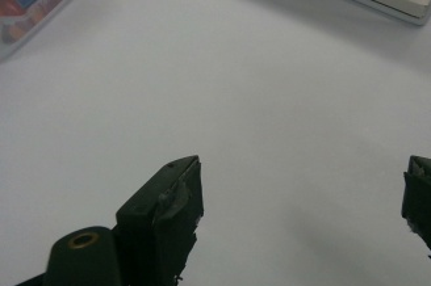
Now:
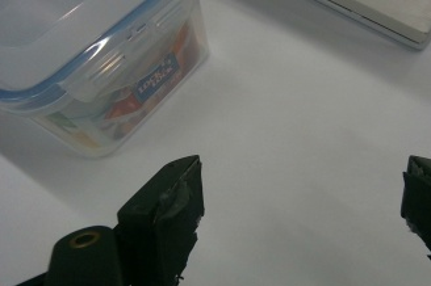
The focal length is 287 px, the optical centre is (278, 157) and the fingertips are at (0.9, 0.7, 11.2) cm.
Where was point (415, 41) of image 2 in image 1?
[415, 16]
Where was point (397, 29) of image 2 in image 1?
[394, 5]
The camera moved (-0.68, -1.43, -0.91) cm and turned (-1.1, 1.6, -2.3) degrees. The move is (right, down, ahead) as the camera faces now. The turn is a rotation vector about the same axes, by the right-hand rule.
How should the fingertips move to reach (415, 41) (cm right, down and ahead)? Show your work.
Match in image 1: (415, 16)
Lens distortion: small
Corrected for the turn = (415, 16) rotated by (1.1, -1.6, 2.3) degrees = (412, 16)
Parallax in y = 16 − 41 = -25 px
Pixels from centre = 16 − 157 = -141 px
Depth = (focal length × move down − pixels from centre × move ahead) ÷ parallax = (287 × (-1.43) − (-141) × (-0.91)) ÷ (-25) = (-410.41 − 128.31) ÷ (-25) = -538.72 ÷ (-25) = 21.5 cm
Right of the camera ≈ 10.4 cm
Down from the camera ≈ -8.8 cm
Offset = (right, down, depth) − fingertips = (10.4, -8.8, 21.5) − (0.9, 0.7, 11.2) = (9.5, -9.5, 10.3) cm
Would closing now pinch that exact spot? no
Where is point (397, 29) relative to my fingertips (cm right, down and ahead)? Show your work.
Match in image 1: (394, 5)
Lens distortion: small
Corrected for the turn = (394, 5) rotated by (1.1, -1.6, 2.3) degrees = (392, 4)
Parallax in y = 4 − 29 = -25 px
Pixels from centre = 4 − 157 = -153 px
Depth = (focal length × move down − pixels from centre × move ahead) ÷ parallax = (287 × (-1.43) − (-153) × (-0.91)) ÷ (-25) = (-410.41 − 139.23) ÷ (-25) = -549.64 ÷ (-25) = 22.0 cm
Right of the camera = (x − centre x) × depth ÷ focal length = (397 − 278) × 22.0 ÷ 287 = 9.1 cm
Down from the camera = (y − centre y) × depth ÷ focal length = (29 − 157) × 22.0 ÷ 287 = -9.8 cm
Offset = (right, down, depth) − fingertips = (9.1, -9.8, 22.0) − (0.9, 0.7, 11.2) = (8.2, -10.5, 10.8) cm
Would closing now pinch that exact spot? no
